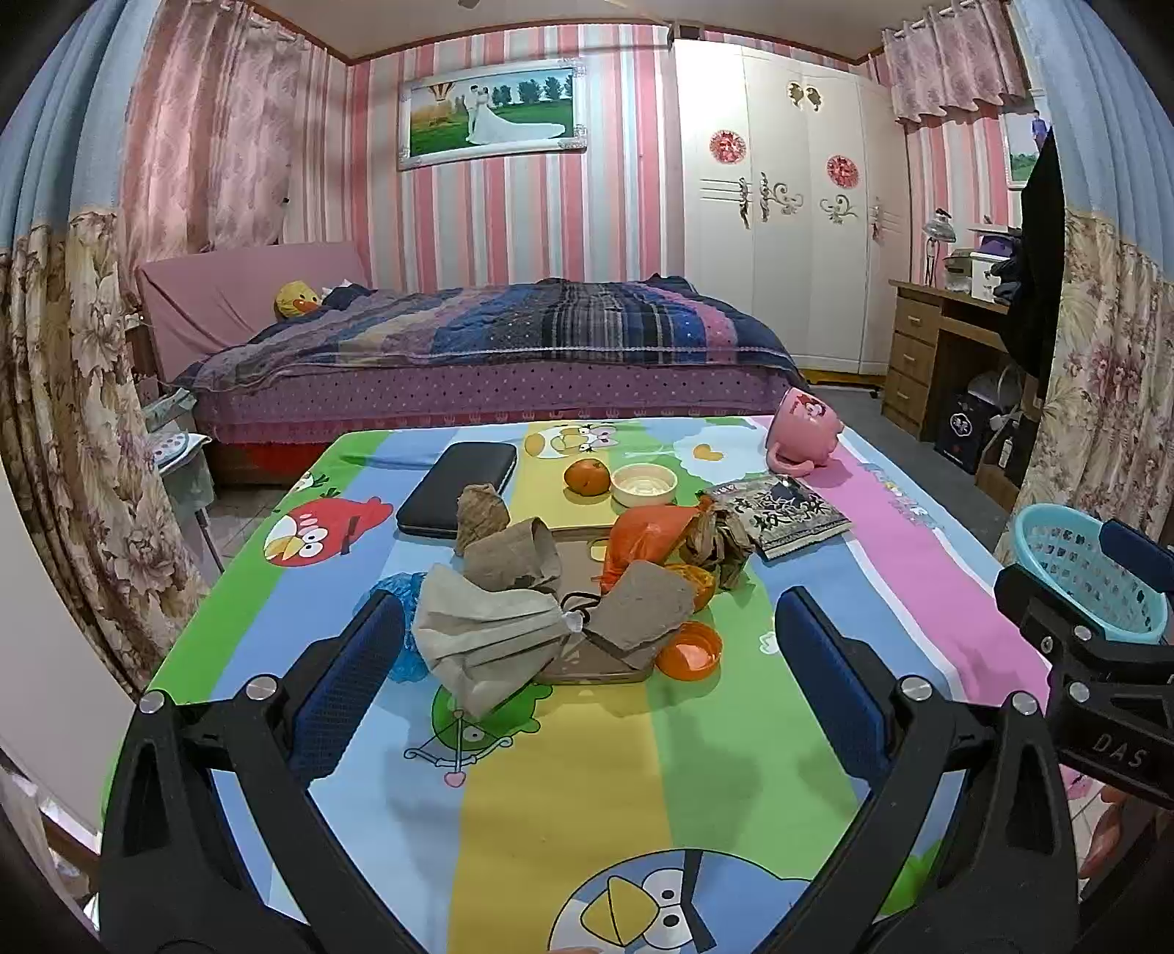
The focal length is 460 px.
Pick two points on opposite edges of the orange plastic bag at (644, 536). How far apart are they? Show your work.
Actual span: about 7.6 cm
Edge pixels: (604, 558), (697, 508)
Span in pixels = sqrt((697 - 604)^2 + (558 - 508)^2) = 106 px
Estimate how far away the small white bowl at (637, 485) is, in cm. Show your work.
Actual span: about 6.2 cm
Edge pixels: (612, 487), (677, 481)
Span in pixels = sqrt((677 - 612)^2 + (487 - 481)^2) = 65 px
Distance = focal length * actual span / span in pixels = 460 * 6.2 / 65 = 43.9 cm
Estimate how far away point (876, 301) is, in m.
2.32
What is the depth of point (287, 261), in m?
1.98
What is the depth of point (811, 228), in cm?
217.3
